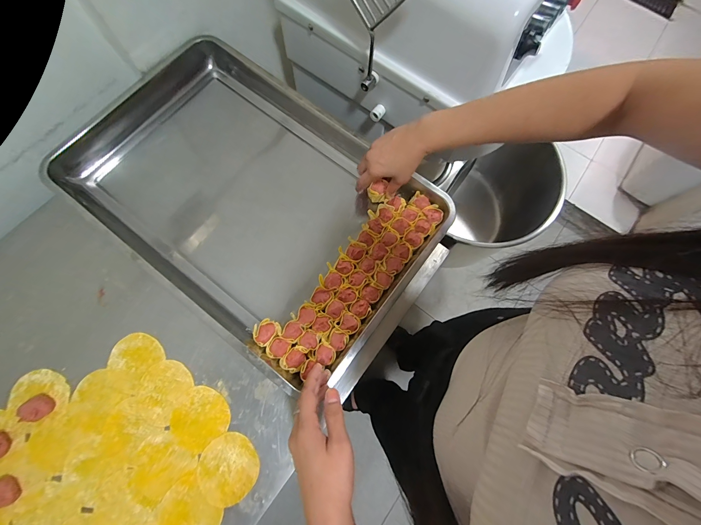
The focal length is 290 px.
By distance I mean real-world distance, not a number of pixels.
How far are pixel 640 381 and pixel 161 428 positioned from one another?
52.8 cm

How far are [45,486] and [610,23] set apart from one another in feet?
9.619

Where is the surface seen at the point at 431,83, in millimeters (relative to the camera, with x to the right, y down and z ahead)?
(138, -306, 504)

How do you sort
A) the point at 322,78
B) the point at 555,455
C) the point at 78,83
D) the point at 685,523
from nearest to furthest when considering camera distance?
the point at 685,523 → the point at 555,455 → the point at 78,83 → the point at 322,78

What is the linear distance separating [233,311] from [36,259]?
1.110 ft

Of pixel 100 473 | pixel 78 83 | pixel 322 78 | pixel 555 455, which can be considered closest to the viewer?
pixel 555 455

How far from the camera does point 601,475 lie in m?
0.125

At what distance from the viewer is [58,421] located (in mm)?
413

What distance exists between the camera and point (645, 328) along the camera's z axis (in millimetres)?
144

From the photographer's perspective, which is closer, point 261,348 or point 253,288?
point 261,348

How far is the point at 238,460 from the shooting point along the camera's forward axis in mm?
415

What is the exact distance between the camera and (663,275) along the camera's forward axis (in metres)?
0.153

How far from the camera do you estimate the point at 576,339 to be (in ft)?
0.533

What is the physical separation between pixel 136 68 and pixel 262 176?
27.6 centimetres

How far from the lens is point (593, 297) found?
0.168 meters

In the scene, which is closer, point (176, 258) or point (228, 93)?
point (176, 258)

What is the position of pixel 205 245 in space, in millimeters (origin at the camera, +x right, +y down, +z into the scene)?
(-249, -30, 504)

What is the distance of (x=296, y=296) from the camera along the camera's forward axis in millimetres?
486

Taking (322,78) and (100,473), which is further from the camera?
(322,78)

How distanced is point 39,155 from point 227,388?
0.503m

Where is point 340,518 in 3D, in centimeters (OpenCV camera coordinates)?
(-0.9, 22.6, 25.9)

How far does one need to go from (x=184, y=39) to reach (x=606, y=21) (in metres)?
2.419

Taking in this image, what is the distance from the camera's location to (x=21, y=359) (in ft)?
1.444
